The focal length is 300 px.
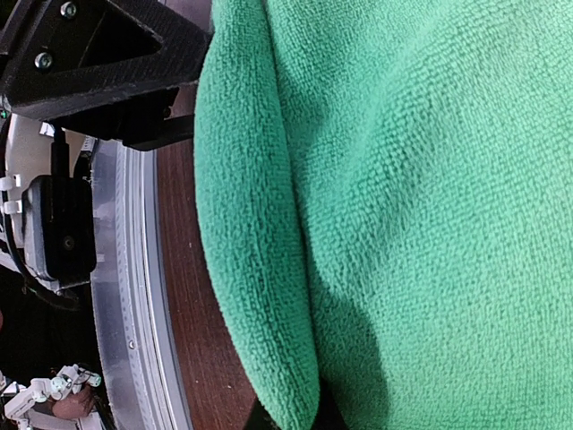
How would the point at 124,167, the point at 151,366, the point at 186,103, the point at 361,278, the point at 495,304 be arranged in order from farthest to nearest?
the point at 124,167
the point at 151,366
the point at 186,103
the point at 361,278
the point at 495,304

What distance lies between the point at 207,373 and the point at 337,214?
0.464ft

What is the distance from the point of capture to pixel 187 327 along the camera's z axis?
0.581ft

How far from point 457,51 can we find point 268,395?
87 millimetres

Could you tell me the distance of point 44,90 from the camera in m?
0.074

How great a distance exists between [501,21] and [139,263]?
30.2cm

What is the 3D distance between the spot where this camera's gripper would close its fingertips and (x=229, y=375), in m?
0.064

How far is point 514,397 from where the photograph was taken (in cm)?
4.0

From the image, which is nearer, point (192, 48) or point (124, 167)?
point (192, 48)

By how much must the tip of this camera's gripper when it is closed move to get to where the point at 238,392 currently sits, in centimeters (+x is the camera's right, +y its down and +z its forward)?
(-2.8, 3.5, 4.0)

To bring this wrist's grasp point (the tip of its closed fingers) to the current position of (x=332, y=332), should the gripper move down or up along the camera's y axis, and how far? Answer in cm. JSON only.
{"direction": "up", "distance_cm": 2.5}

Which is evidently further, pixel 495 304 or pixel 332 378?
pixel 332 378

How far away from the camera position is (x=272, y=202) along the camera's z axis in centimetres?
7.1

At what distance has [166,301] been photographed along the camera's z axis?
8.28 inches

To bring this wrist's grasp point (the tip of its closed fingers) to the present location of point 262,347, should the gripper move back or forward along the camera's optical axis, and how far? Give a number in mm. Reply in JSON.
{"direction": "back", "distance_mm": 27}

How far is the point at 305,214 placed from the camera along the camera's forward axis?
0.075 metres

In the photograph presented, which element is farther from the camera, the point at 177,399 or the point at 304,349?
the point at 177,399

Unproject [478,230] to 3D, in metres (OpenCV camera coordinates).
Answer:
(0.036, 0.003, 0.051)

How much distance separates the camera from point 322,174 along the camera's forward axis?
75 millimetres

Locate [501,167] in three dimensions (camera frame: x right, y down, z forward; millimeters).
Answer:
(40, -8, 47)

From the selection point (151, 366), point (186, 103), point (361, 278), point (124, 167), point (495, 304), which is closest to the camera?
point (495, 304)

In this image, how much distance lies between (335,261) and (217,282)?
29 millimetres

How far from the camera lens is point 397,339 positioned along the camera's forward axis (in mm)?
62

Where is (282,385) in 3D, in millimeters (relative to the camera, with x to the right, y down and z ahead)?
(-2, 40, 62)

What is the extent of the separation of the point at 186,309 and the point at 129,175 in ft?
0.679

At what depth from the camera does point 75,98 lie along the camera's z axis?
0.079 meters

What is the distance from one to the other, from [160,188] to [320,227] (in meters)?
0.189
